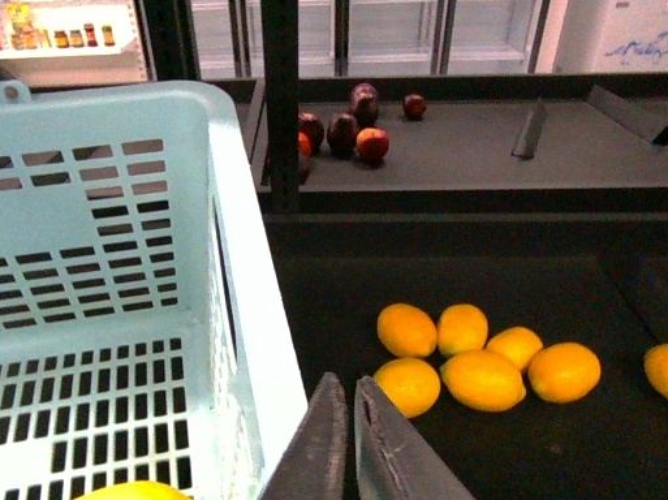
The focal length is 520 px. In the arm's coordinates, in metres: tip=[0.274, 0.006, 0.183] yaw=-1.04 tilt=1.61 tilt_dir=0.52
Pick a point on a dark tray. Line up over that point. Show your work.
Dark tray: pixel (597, 479)
Where the gripper would land: (344, 393)
Gap right in the image ≈ 0.037 m
Gap up in the image ≈ -0.023 m
Image right, in the arm's axes = (cos(yaw), sin(yaw)) = (cos(-1.04), sin(-1.04)) = (0.506, -0.862)
Image up, in the arm's axes = (-sin(yaw), cos(yaw)) = (0.862, 0.506)
Move = gap right · image right + gap up · image up = 0.037 · (0.506, -0.862) + (-0.023) · (0.862, 0.506) = (-0.001, -0.044) m
New position = tip + move = (0.274, 0.006) + (-0.001, -0.044) = (0.273, -0.038) m
Distance to move = √((-0.001)² + (-0.044)²) = 0.044 m
Lined up before the move (within 0.02 m)? 0.044 ≥ 0.02, so no
